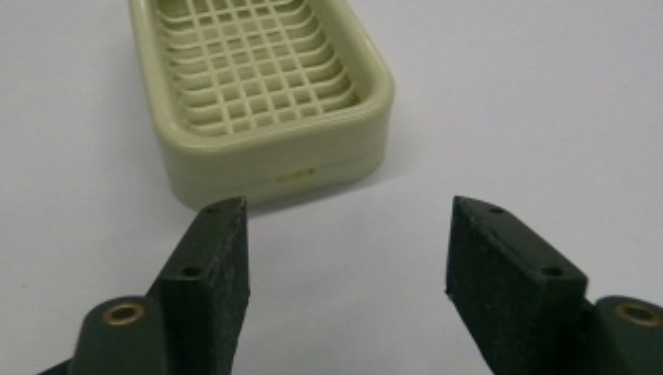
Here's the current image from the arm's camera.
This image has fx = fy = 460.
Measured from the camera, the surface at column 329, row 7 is 19.3 centimeters away.
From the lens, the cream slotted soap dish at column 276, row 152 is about 15.1 centimeters away.
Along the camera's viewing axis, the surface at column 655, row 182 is 18.9 centimeters out.
